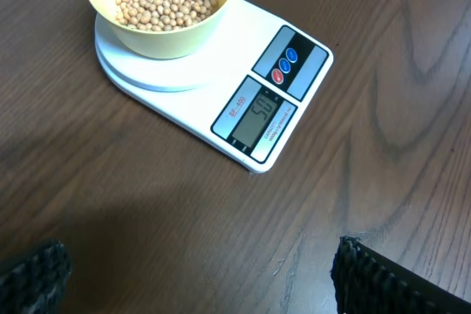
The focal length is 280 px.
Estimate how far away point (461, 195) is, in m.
0.25
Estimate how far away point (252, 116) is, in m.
0.25
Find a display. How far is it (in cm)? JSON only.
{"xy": [259, 114], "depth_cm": 25.1}
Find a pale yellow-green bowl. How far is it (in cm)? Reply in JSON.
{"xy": [160, 44], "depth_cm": 21.6}
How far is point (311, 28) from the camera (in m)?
0.31
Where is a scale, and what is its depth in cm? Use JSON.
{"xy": [234, 91], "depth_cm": 25.4}
